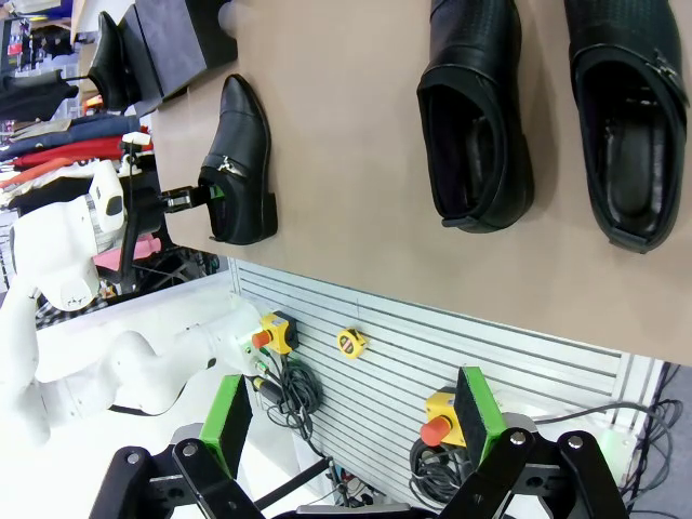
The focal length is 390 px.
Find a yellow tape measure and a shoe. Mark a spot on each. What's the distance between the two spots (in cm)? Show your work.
Yellow tape measure: at (351, 343), depth ≈ 75.7 cm
Shoe: at (479, 161), depth ≈ 31.6 cm
Offset in the image plane ≈ 26.1 cm
Depth offset = 75.7 - 31.6 = 44.1 cm
Distance = √(offset in the image plane² + depth offset²) = √(26.1² + 44.1²) = 51.2 cm
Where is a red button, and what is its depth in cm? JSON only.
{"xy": [438, 427], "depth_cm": 54.9}
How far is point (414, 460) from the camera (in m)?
0.693
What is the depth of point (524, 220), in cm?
33.3
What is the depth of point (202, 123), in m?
0.730
